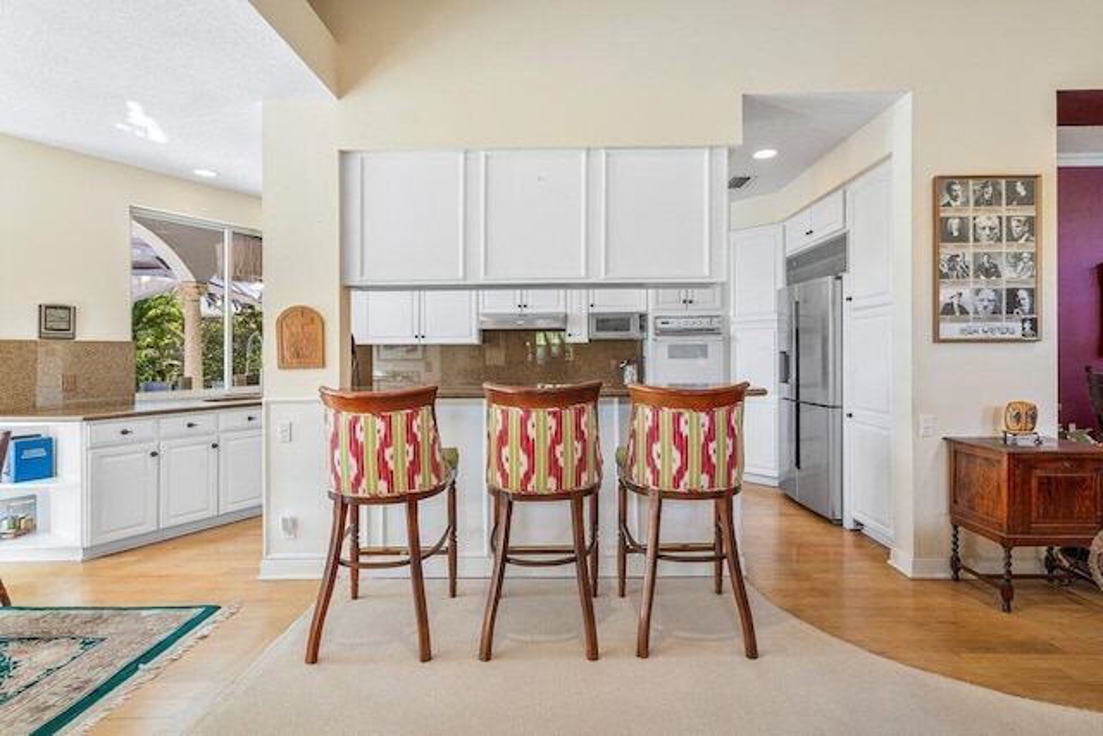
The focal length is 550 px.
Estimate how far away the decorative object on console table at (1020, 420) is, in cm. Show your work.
Edges: (1022, 400), (1022, 445)
Actual size: about 22.6 cm
Size in pixels = 445 - 400 = 45 px
Distance from the camera = focal length * actual size / size in pixels = 550 * 22.6 / 45 = 276.2 cm
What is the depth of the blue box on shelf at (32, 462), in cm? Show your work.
Edges: (5, 460), (55, 460)
Actual size: about 29.6 cm
Size in pixels = 55 - 5 = 50 px
Distance from the camera = focal length * actual size / size in pixels = 550 * 29.6 / 50 = 325.6 cm
